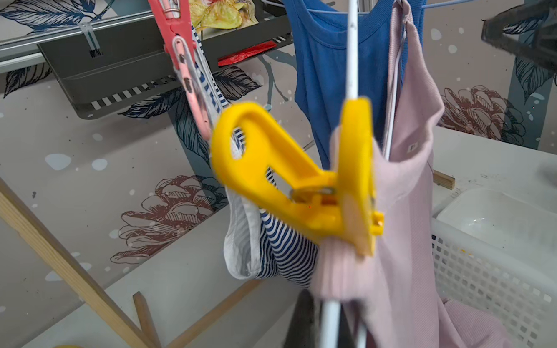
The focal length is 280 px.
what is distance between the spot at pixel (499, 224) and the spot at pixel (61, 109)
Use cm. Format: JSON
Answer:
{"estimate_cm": 79}
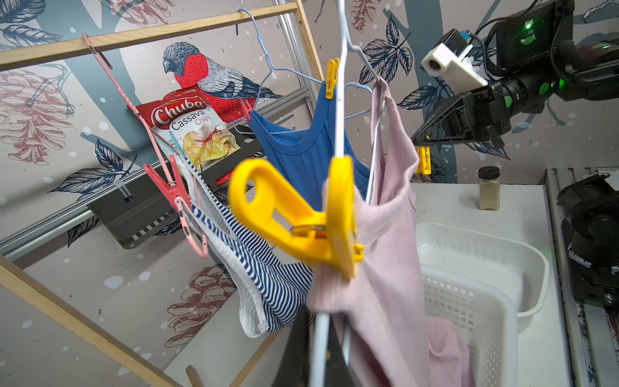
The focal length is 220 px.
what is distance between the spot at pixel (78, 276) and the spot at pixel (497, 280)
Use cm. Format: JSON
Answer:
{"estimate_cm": 89}
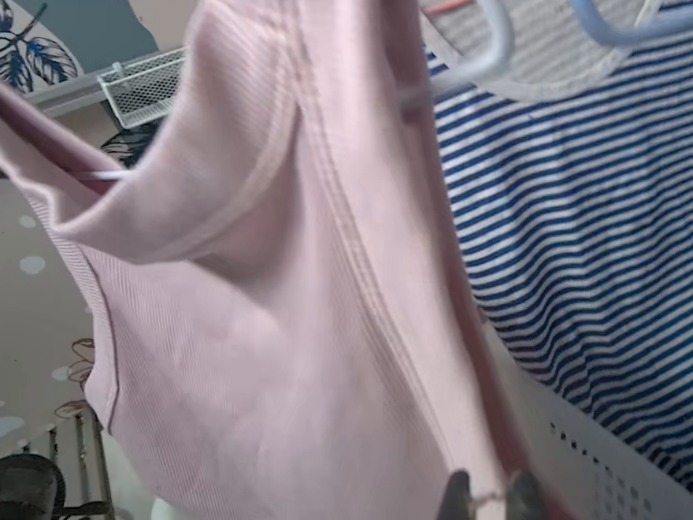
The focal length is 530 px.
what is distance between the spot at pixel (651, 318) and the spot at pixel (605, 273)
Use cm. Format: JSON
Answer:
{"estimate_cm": 6}
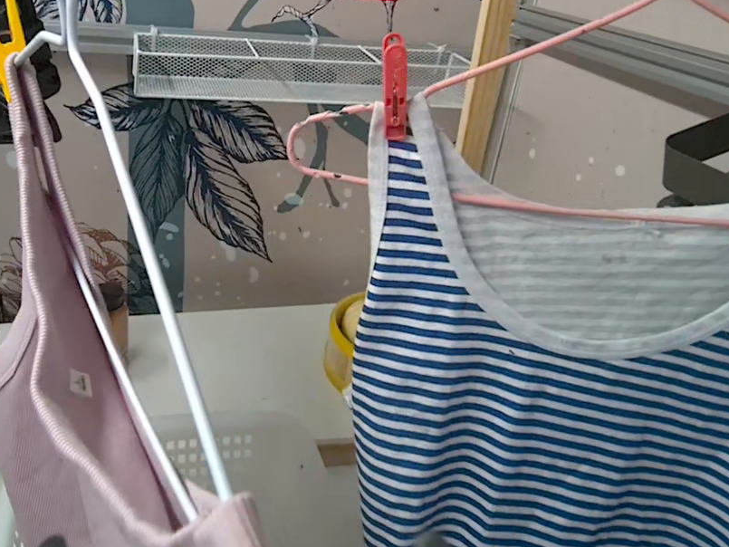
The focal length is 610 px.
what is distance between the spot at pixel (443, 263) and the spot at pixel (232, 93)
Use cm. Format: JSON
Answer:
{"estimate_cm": 42}
